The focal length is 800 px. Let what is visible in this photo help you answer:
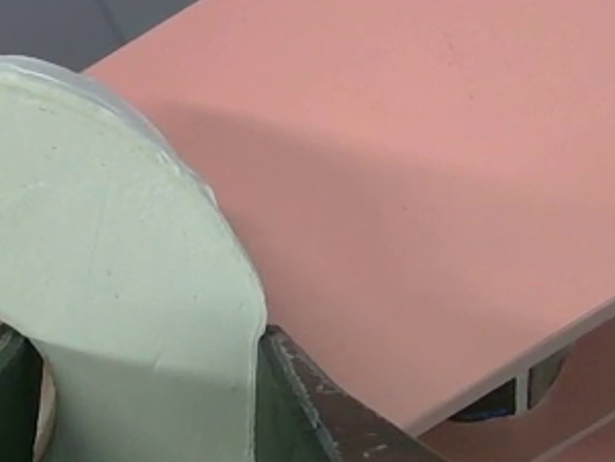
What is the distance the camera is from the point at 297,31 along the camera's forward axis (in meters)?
0.292

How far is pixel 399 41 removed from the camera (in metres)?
0.282

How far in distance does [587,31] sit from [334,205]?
0.099 m

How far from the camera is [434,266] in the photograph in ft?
0.790

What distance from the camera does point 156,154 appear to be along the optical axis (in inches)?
4.98

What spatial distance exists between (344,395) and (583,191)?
16.0 cm

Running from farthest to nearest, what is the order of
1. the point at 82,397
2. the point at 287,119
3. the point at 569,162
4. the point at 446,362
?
the point at 287,119
the point at 569,162
the point at 446,362
the point at 82,397

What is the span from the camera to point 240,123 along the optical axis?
0.277m

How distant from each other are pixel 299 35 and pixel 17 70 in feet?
0.601

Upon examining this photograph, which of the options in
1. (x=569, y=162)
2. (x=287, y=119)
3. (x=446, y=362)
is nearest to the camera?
(x=446, y=362)

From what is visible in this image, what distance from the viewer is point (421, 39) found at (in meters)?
0.281

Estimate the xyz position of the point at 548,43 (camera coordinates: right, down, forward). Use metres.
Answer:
(0.076, -0.060, 0.272)

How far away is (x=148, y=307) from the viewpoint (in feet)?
0.431

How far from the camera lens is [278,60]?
28.8cm

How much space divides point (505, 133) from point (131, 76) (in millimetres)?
134

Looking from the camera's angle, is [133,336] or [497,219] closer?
[133,336]

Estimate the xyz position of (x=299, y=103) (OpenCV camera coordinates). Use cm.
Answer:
(-0.4, -4.4, 27.7)

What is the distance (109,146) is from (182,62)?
17.9 cm

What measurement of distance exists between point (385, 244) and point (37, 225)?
140 millimetres

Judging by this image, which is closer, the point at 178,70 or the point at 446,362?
the point at 446,362

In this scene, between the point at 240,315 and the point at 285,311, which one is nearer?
the point at 240,315

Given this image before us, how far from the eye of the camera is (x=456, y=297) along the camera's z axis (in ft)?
0.772

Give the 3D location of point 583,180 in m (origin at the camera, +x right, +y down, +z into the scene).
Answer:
(0.079, -0.014, 0.247)
